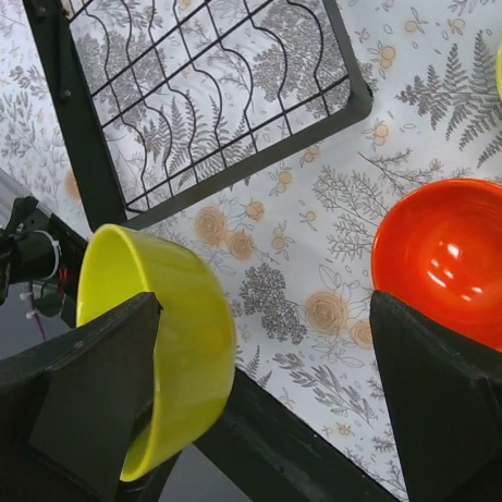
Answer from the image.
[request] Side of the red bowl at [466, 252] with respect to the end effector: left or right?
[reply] Right.
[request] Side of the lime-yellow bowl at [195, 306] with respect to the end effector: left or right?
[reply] Left.
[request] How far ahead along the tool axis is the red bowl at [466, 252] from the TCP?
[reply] 0.108 metres.
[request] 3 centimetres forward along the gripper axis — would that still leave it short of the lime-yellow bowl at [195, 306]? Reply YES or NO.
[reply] NO.
